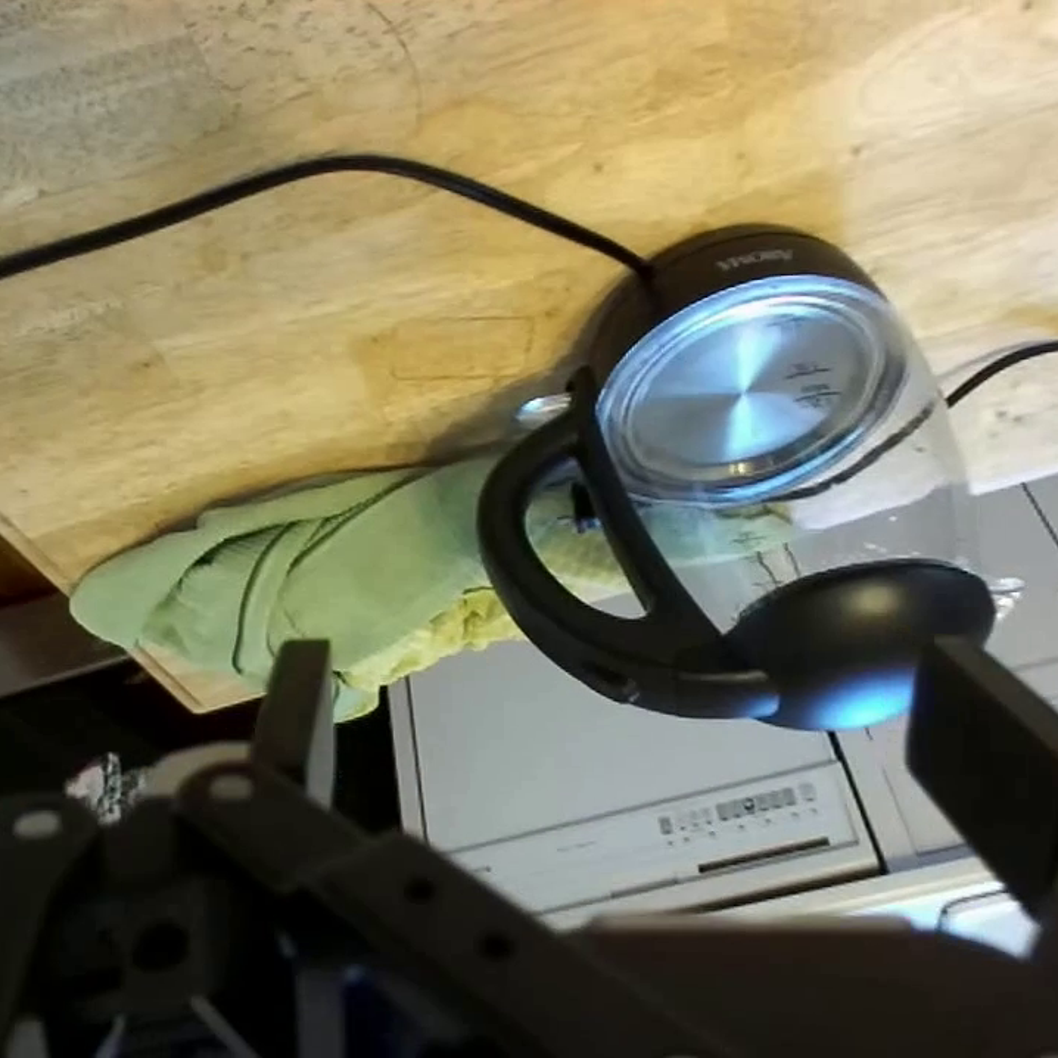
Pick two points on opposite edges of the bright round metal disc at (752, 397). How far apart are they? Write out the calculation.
True span ~ 14.7 cm
Edges: (612, 458), (907, 331)
Span in the image = sqrt((907 - 612)**2 + (458 - 331)**2) = 321 px
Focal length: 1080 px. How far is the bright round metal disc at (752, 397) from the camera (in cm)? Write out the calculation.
Distance = focal length * true span / span in the image = 1080 * 14.7 / 321 = 49.5 cm
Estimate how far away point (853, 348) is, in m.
0.51
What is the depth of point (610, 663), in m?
0.47
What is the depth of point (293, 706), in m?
0.13
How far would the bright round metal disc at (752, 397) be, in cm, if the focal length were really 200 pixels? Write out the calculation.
Distance = focal length * true span / span in the image = 200 * 14.7 / 321 = 9.2 cm
